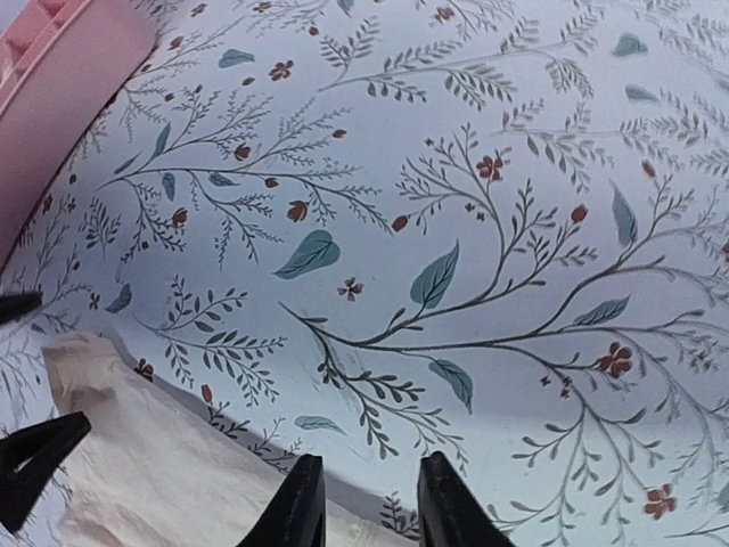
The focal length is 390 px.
To push the fabric @ column 157, row 479 off the farther of the photo's left and right edges, which side of it do I poke, left or right?
left
If the hand sits mid-frame, which side of it, left or right, has less room to spare because of the fabric @ column 157, row 479?
left
Which of the image's two halves, left or right, should you print if you want the part of the pink tray @ column 70, row 51 in the print?
left
